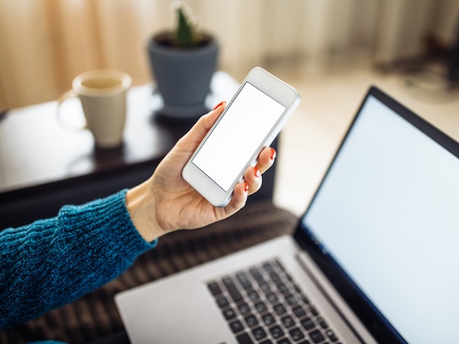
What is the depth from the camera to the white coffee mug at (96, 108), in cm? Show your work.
Edges: (100, 69), (100, 148)
True span across the view ≈ 12.2 cm
Span in the image = 148 − 69 = 79 px
Focal length ≈ 500 px
Distance from the camera = focal length × true span ÷ span in the image = 500 × 12.2 ÷ 79 = 77.2 cm
